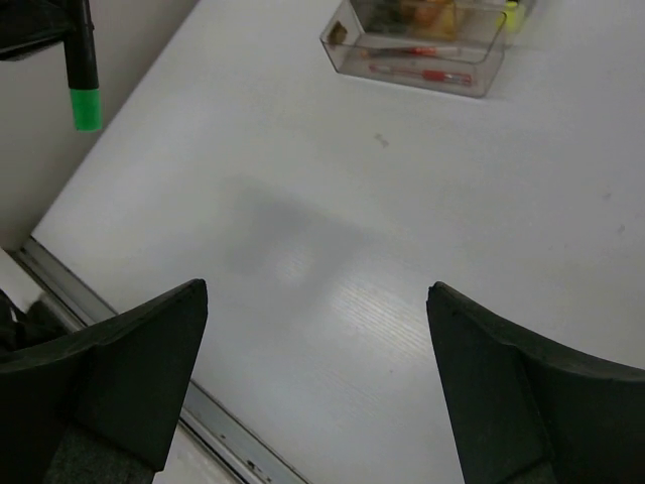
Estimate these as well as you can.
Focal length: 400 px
the green-ended highlighter left or right of hand	left
axial distance tip to the green-ended highlighter	20.8 centimetres
